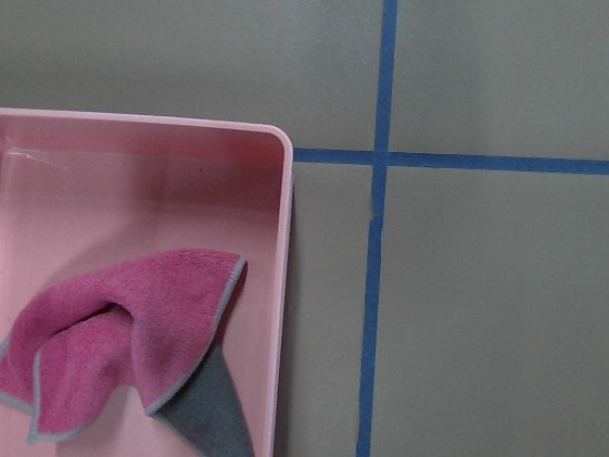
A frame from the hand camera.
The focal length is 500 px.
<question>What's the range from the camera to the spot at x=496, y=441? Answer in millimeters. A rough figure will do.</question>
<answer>366 millimeters.</answer>
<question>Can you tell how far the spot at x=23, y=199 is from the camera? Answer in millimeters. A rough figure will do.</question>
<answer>381 millimeters.</answer>
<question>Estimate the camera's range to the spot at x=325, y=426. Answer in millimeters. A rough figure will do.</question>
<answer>374 millimeters.</answer>
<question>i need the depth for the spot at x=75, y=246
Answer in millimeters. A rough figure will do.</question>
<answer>379 millimeters.</answer>
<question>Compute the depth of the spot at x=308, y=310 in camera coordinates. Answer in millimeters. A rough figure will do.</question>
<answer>372 millimeters.</answer>
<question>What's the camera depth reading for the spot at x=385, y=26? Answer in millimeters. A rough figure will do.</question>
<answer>363 millimeters.</answer>
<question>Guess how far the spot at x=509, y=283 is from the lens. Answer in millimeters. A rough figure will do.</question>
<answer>363 millimeters.</answer>
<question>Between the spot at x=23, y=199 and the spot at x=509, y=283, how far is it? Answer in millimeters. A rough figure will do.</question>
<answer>368 millimeters.</answer>
